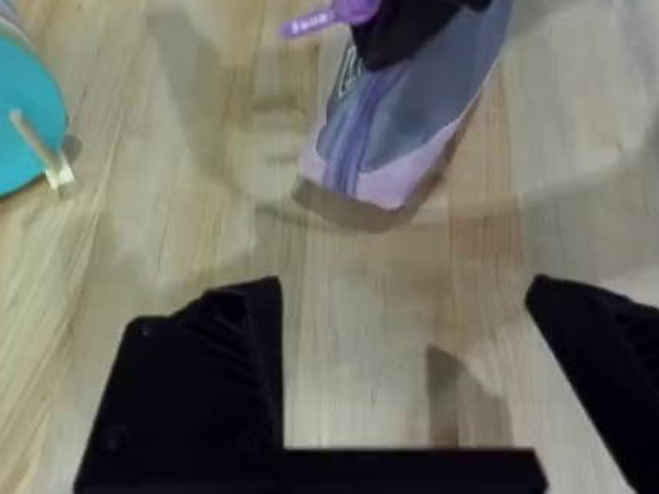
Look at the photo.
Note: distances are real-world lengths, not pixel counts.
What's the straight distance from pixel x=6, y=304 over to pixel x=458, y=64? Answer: The real-world distance between pixel x=6, y=304 and pixel x=458, y=64 is approximately 11.6 inches.
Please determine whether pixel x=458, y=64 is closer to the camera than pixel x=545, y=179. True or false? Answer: True.
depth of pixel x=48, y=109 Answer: In camera coordinates, pixel x=48, y=109 has a depth of 12.6 inches.
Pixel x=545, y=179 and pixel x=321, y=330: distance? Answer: A straight line from pixel x=545, y=179 to pixel x=321, y=330 would be 7.3 inches long.
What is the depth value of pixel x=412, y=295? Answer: The z-distance from the camera to pixel x=412, y=295 is 13.6 inches.
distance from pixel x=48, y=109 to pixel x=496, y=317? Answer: The 3D distance between pixel x=48, y=109 and pixel x=496, y=317 comes to 11.7 inches.
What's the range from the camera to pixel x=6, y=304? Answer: The scene depth at pixel x=6, y=304 is 12.7 inches.
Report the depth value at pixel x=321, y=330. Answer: The depth of pixel x=321, y=330 is 13.1 inches.
